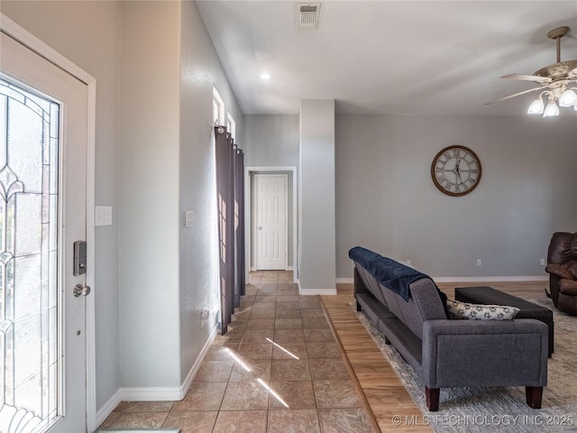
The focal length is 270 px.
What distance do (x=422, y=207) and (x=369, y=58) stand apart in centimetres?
295

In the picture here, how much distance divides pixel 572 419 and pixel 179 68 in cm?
340

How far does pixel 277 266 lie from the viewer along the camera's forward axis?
6.07 metres

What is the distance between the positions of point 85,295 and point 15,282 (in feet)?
1.31

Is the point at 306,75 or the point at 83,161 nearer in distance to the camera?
the point at 83,161

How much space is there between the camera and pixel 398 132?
5.01 meters

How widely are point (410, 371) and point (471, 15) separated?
3.09 metres

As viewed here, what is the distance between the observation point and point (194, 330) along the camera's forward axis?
2184 millimetres

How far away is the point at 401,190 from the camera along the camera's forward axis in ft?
16.4

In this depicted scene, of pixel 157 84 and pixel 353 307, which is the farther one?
pixel 353 307

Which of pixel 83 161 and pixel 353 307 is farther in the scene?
pixel 353 307

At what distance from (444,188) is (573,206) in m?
2.41

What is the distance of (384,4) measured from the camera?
225cm

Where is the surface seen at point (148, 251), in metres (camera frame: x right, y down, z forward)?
(-0.96, 0.24, 1.87)

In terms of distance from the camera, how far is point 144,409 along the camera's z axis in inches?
71.1

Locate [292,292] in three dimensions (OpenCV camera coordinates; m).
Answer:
(0.07, 1.24, 4.45)

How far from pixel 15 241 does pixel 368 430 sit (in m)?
2.10

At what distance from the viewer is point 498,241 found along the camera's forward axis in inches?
197

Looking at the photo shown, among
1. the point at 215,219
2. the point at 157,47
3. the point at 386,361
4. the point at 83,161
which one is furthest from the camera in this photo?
the point at 215,219

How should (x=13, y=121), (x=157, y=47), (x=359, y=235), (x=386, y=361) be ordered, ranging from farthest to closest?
(x=359, y=235) → (x=386, y=361) → (x=157, y=47) → (x=13, y=121)

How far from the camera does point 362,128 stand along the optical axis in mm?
4996

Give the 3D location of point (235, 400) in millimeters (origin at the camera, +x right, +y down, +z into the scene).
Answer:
(-368, 1287, 1902)

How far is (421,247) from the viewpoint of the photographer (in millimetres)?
4996
